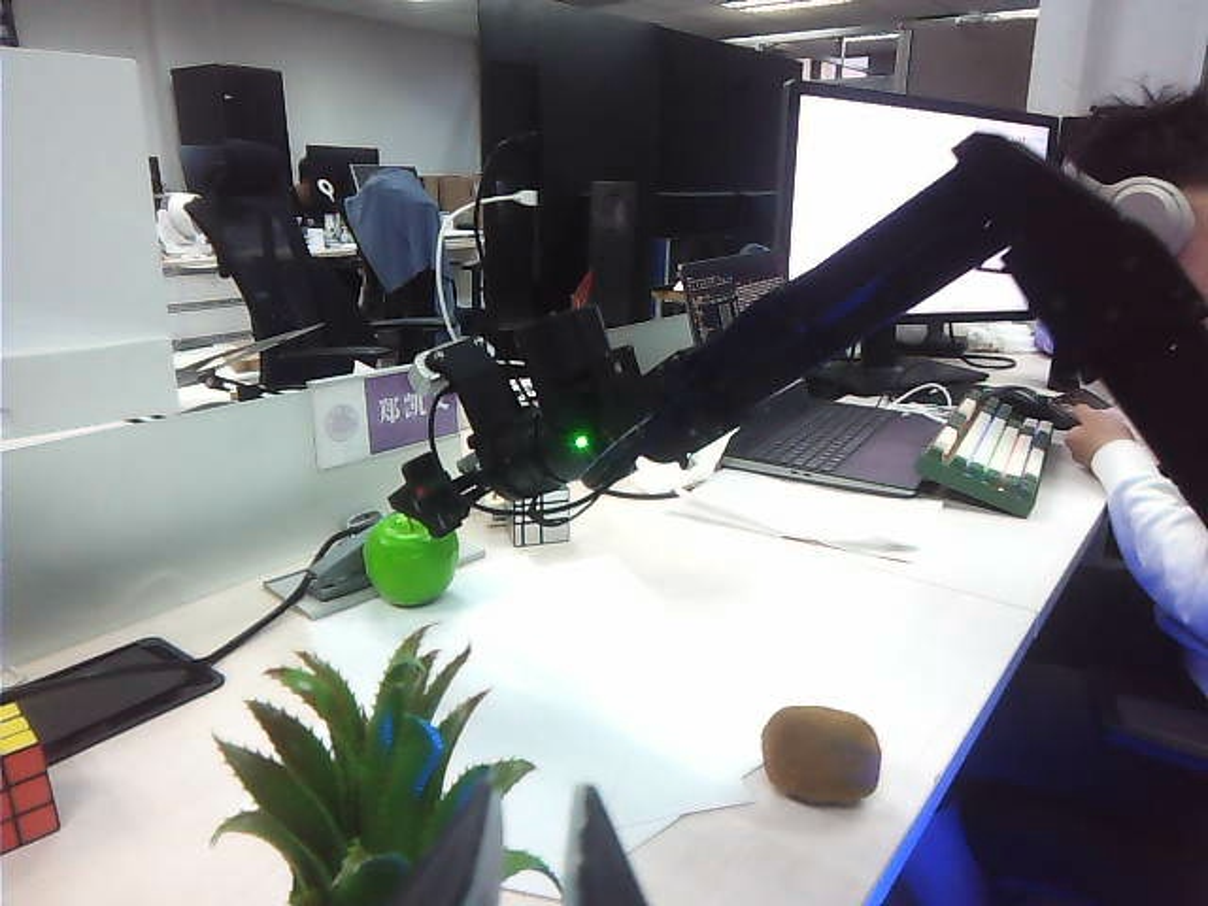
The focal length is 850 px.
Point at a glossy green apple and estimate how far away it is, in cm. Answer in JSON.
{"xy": [408, 565], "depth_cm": 71.1}
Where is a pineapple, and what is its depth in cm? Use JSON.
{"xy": [350, 810], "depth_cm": 24.2}
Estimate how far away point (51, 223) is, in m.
0.739
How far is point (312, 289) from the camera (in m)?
2.460
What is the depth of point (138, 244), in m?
0.787
